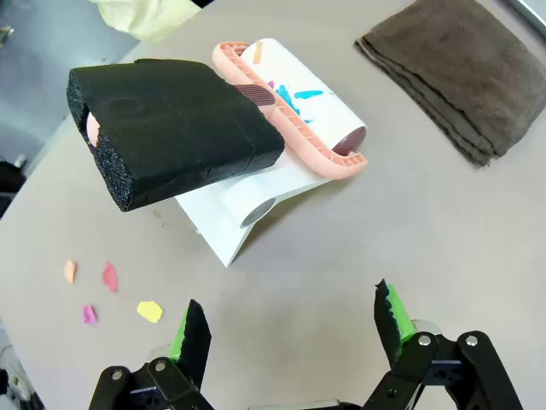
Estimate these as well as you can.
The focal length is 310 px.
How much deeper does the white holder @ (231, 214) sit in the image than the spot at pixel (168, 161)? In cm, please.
5.5 cm
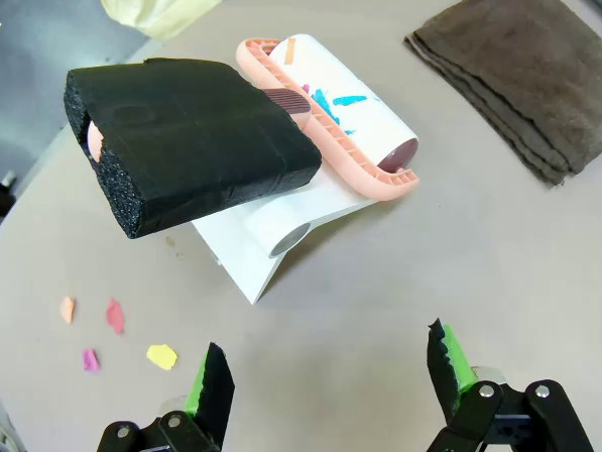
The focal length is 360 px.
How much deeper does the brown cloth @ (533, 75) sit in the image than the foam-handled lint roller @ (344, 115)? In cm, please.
3.1 cm
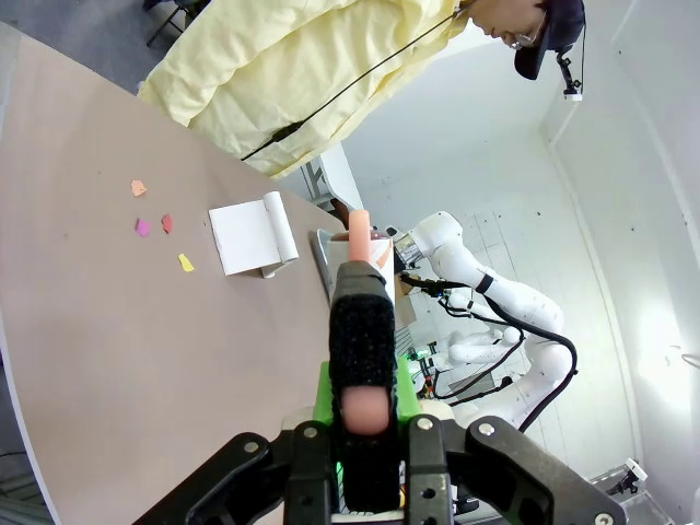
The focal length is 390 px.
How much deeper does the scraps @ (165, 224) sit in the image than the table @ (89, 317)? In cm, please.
15.0 cm
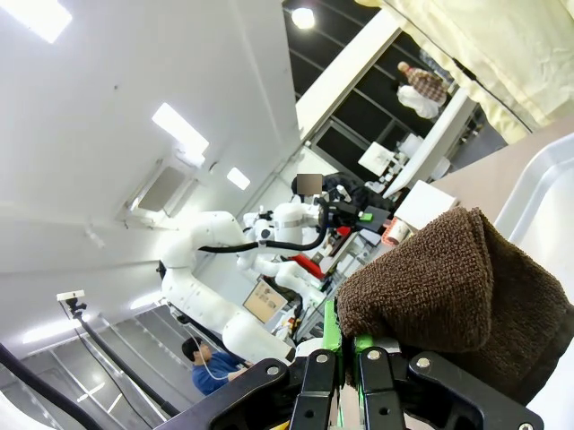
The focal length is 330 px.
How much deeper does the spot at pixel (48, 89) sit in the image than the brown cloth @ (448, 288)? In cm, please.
120.9 cm
